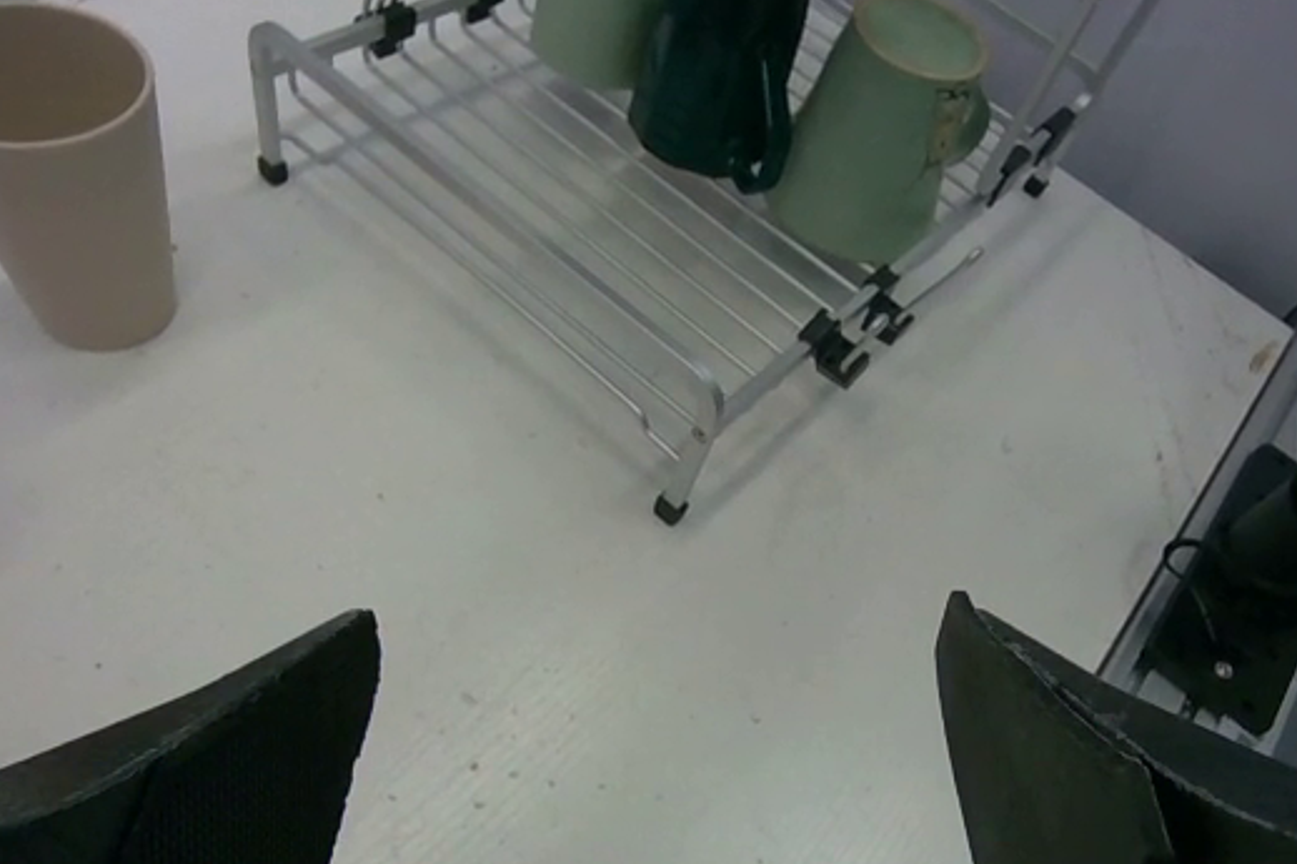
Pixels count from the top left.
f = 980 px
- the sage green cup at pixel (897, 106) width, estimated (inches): 3
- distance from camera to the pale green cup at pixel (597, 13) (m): 0.54
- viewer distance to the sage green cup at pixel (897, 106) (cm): 48
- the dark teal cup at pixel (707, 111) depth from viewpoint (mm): 521
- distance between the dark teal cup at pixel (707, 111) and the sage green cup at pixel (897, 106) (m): 0.10
